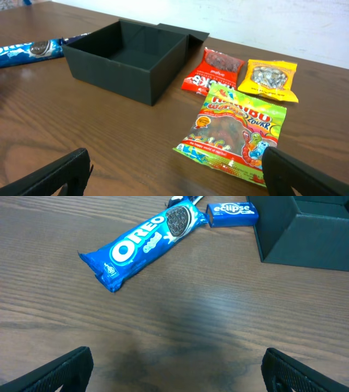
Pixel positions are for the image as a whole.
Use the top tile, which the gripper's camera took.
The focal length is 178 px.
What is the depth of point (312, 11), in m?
0.466
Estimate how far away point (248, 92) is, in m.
0.359
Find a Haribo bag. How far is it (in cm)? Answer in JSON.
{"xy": [234, 133], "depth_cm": 27.5}
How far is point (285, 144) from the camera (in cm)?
28.8
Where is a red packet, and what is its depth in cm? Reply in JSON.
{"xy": [214, 75], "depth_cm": 38.0}
